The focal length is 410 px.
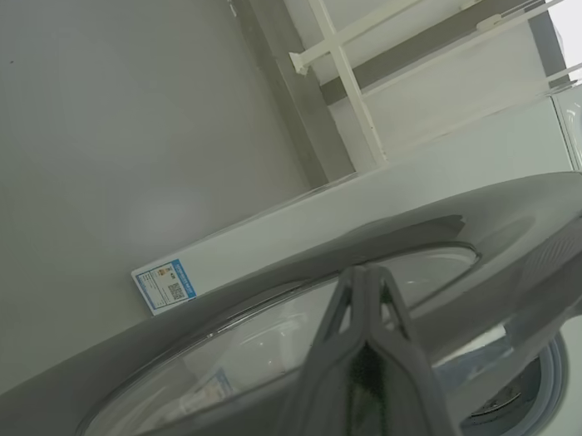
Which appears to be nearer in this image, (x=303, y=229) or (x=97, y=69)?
(x=303, y=229)

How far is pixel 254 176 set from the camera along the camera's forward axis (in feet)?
3.664

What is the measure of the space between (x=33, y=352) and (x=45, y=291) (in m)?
0.082

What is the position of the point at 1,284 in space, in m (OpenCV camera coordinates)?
(-0.370, 0.086, 0.587)

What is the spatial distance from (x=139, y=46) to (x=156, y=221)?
0.398 metres

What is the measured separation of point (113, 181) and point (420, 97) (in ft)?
2.721

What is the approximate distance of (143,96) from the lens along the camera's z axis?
0.897 meters

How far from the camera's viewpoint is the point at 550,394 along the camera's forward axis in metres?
0.467

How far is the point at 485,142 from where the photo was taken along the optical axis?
40.2cm

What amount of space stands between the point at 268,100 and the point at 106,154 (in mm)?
611

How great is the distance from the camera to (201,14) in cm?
115.8

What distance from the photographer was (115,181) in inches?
30.67

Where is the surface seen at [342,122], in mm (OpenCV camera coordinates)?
(163, -303, 1288)

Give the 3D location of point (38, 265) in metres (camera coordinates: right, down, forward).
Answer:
(-0.349, 0.067, 0.633)

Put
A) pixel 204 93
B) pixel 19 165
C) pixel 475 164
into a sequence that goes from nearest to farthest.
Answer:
pixel 475 164 < pixel 19 165 < pixel 204 93

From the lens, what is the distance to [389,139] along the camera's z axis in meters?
1.227

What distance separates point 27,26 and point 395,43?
2.803 ft

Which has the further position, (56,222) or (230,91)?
(230,91)

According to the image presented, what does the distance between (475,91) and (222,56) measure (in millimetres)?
719

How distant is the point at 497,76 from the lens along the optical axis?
1030 mm

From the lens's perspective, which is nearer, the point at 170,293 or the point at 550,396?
the point at 550,396

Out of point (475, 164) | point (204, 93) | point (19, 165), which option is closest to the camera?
point (475, 164)

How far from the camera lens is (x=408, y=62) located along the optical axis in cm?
113.3
